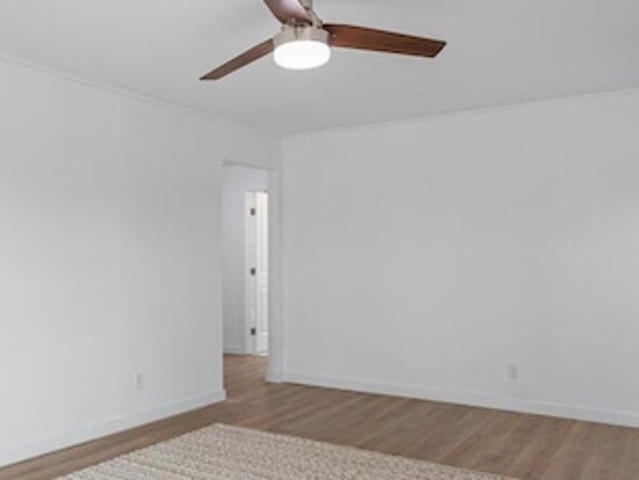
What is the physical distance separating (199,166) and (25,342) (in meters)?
2.17

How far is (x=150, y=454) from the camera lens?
3.83 metres

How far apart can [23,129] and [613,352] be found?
4441 millimetres

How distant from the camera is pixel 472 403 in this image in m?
5.43

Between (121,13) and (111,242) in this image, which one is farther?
(111,242)

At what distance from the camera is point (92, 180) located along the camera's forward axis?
4300 mm

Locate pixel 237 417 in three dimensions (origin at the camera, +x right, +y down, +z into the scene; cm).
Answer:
(-65, 140, 489)

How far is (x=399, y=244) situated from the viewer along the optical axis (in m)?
5.84

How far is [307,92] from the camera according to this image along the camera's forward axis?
4806mm

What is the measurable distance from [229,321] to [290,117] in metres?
3.71

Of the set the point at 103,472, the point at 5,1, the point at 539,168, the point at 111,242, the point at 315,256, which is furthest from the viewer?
the point at 315,256

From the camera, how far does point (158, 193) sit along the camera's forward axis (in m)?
4.88

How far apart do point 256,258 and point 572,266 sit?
14.6 ft

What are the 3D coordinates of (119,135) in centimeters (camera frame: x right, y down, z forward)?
(-147, -76, 454)

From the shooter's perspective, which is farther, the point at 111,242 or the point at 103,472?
the point at 111,242

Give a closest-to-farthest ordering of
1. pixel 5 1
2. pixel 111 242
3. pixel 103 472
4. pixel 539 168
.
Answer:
pixel 5 1 < pixel 103 472 < pixel 111 242 < pixel 539 168

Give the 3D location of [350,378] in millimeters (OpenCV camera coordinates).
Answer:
(264, 1313, 6008)

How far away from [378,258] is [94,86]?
2.91 meters

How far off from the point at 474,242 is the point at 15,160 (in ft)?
12.0

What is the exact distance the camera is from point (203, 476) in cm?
346

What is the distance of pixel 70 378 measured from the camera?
4046 mm

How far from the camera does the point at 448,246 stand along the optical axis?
562 cm

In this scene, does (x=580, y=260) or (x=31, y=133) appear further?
(x=580, y=260)
